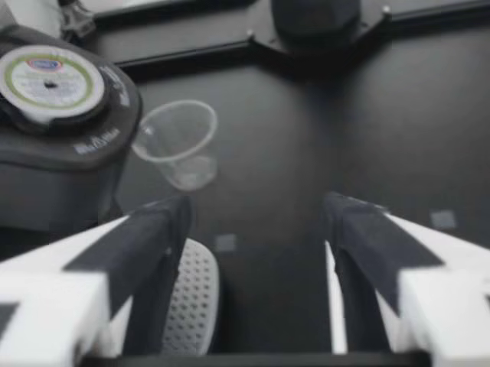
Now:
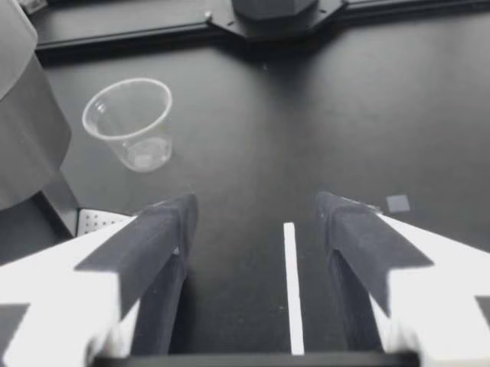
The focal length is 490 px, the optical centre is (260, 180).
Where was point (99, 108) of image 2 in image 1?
[146, 130]
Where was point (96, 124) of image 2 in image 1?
[144, 146]
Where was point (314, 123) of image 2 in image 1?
[355, 139]
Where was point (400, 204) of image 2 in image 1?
[445, 221]
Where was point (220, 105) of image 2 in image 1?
[263, 122]
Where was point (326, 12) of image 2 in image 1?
[368, 26]
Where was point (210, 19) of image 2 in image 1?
[252, 37]
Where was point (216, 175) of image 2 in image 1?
[259, 193]
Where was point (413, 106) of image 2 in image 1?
[458, 119]
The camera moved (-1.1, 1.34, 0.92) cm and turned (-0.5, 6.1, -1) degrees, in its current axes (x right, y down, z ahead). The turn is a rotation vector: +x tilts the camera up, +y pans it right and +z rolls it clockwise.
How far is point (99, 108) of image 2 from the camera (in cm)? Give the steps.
Same point in image 1: (146, 130)
Lens distortion: small
Corrected for the turn = (146, 130) rotated by (0.5, -6.1, 1) degrees = (90, 122)
Disparity in y = 122 - 108 = 14 px
Pixels from centre = 122 - 180 = -58 px
Depth = (focal length × move down - pixels from centre × move ahead) / disparity = (490 × 1.34 - (-58) × 0.92) / 14 = (656.6 - (-53.36)) / 14 = 709.96 / 14 = 50.7 cm
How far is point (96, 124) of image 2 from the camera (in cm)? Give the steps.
Same point in image 1: (144, 146)
Lens distortion: small
Corrected for the turn = (144, 146) rotated by (0.5, -6.1, 1) degrees = (88, 138)
Disparity in y = 138 - 124 = 14 px
Pixels from centre = 138 - 180 = -42 px
Depth = (focal length × move down - pixels from centre × move ahead) / disparity = (490 × 1.34 - (-42) × 0.92) / 14 = (656.6 - (-38.64)) / 14 = 695.24 / 14 = 49.7 cm
